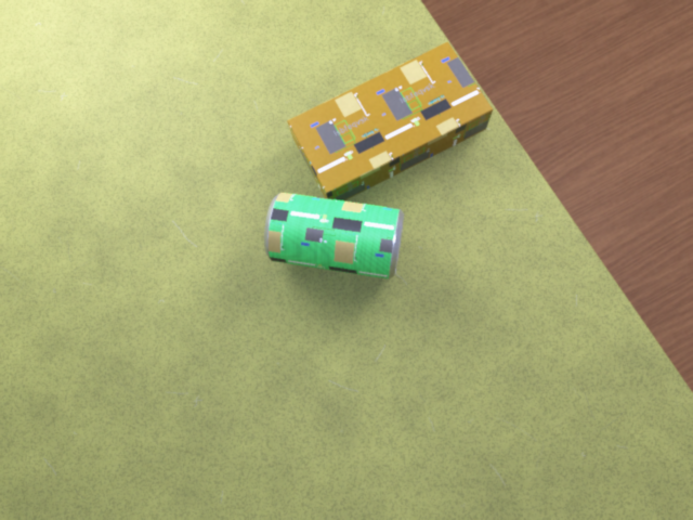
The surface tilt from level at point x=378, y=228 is 6 degrees.
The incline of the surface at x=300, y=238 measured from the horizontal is 30 degrees.
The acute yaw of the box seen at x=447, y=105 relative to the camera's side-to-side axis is 27 degrees.
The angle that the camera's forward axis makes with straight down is 15 degrees.
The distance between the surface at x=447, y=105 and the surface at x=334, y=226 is 171 millimetres.
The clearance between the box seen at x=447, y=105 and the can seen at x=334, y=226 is 4 millimetres.
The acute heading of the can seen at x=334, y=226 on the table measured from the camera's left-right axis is 10 degrees.
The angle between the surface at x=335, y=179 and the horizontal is 0 degrees.
